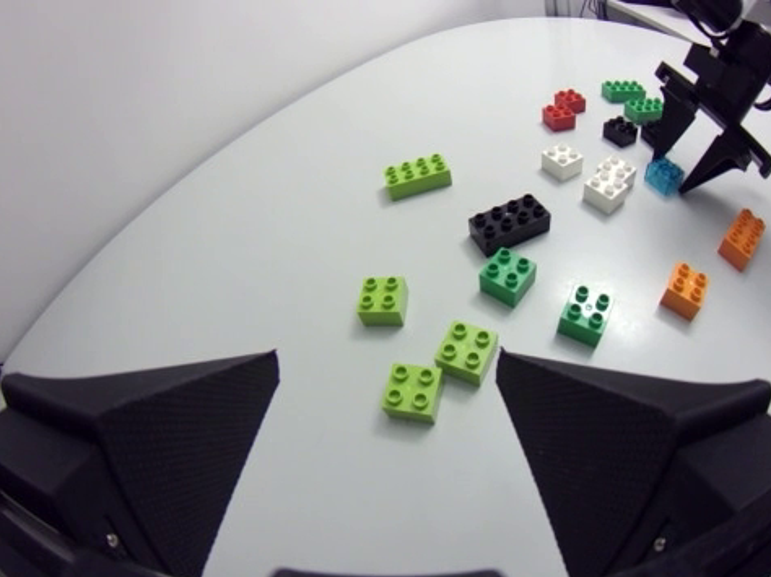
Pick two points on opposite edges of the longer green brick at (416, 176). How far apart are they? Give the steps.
Real span ≈ 6.4 cm
Opposite edges: (385, 185), (448, 167)
Apparent span = √((448 - 385)² + (185 - 167)²) = 66 px
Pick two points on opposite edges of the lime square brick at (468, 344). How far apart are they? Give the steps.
Real span ≈ 3.3 cm
Opposite edges: (456, 376), (475, 327)
Apparent span = √((475 - 456)² + (376 - 327)²) = 53 px
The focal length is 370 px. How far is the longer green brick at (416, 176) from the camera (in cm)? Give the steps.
Distance from the camera = focal length × real span / apparent span = 370 × 6.4 / 66 = 35.9 cm
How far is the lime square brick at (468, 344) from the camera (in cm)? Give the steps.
Distance from the camera = focal length × real span / apparent span = 370 × 3.3 / 53 = 23.0 cm
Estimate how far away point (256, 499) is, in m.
0.20
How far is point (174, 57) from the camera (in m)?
0.46
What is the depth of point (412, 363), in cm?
24.6
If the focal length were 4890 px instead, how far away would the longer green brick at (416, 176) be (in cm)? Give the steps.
Distance from the camera = focal length × real span / apparent span = 4890 × 6.4 / 66 = 474.2 cm
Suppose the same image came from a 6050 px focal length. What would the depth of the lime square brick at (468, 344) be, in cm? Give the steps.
Distance from the camera = focal length × real span / apparent span = 6050 × 3.3 / 53 = 376.7 cm
